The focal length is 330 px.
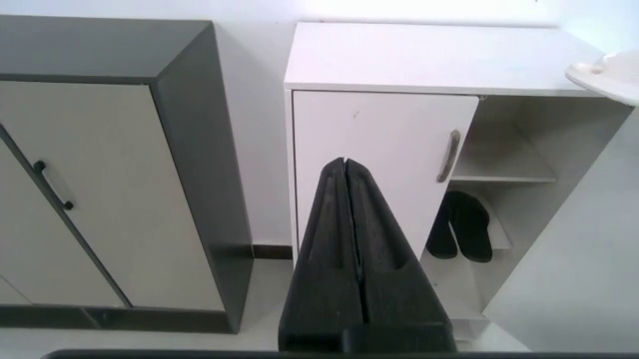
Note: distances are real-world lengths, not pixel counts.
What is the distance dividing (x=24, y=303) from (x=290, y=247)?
2.193ft

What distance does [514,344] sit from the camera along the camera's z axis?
87.0 cm

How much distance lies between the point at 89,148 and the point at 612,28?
36.65 inches

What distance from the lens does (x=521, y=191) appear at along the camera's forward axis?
0.67m

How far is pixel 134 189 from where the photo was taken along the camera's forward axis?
1.733 ft

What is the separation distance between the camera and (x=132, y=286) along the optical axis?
73.6 centimetres

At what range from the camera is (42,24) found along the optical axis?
57.1 centimetres

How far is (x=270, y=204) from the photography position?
91.4cm

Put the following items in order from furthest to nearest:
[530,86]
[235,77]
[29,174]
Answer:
1. [235,77]
2. [29,174]
3. [530,86]

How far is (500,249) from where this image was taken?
0.74 metres

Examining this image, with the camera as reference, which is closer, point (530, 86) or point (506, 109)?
point (530, 86)

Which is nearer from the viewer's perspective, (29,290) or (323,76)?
(323,76)

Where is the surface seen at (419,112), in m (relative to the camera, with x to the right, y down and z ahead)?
(0.131, -0.088, 0.421)

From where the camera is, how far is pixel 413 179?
0.50 m

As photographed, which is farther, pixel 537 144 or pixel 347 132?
pixel 537 144

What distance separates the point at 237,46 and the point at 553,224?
656 mm

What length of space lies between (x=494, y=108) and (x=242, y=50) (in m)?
0.53

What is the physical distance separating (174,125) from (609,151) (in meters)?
0.61

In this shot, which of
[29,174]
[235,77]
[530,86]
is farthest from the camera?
[235,77]

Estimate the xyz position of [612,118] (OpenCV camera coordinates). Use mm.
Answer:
(409, -88, 457)

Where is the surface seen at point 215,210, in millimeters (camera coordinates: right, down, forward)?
(-201, 58, 663)

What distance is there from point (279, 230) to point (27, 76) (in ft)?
2.24

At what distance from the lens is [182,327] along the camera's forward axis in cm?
87.1
